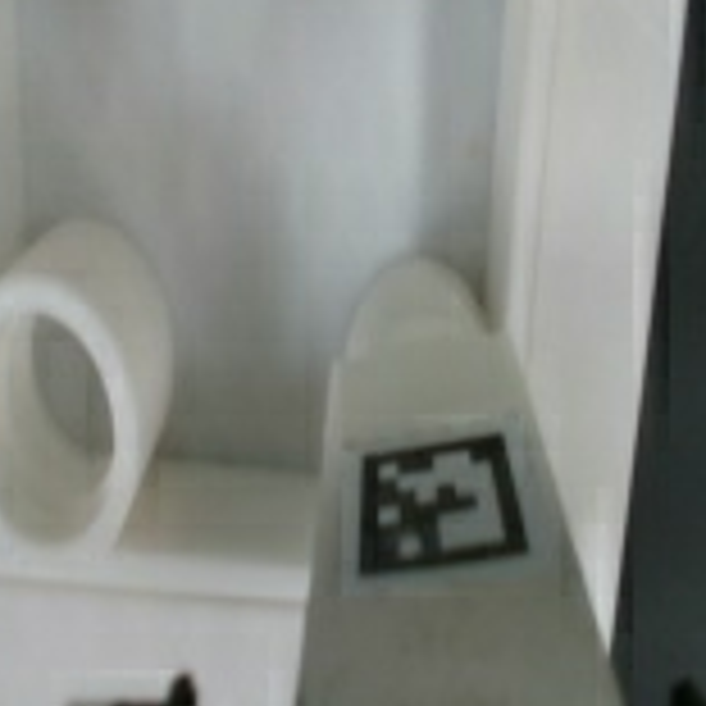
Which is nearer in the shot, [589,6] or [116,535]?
[589,6]

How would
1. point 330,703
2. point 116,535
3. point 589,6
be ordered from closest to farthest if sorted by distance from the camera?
1. point 330,703
2. point 589,6
3. point 116,535

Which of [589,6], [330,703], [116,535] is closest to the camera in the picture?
[330,703]

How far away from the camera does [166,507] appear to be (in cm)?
15.6

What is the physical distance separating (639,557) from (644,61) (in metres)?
0.08

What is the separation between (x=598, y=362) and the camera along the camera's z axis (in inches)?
5.06

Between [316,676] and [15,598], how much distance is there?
0.309ft

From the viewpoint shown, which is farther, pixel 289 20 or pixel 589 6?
pixel 289 20

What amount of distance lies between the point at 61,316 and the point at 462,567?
87mm

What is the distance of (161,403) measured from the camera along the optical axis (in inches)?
6.17

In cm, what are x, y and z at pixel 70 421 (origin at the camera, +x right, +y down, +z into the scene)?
(-6.4, 0.9, 16.7)

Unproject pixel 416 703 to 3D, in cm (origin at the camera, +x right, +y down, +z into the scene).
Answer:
(0.7, 2.0, 7.3)

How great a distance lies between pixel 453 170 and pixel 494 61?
0.050ft

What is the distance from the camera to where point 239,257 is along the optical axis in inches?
6.27

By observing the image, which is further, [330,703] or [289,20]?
[289,20]

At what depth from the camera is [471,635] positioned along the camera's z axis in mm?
78

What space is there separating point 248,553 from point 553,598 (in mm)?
82

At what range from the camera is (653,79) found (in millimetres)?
119

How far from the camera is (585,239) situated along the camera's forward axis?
0.409 ft

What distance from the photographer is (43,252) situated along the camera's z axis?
14.5cm

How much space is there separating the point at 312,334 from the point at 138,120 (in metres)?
0.04

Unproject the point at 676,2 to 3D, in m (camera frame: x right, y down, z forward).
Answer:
(0.053, -0.032, 0.117)

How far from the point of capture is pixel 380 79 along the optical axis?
151 mm
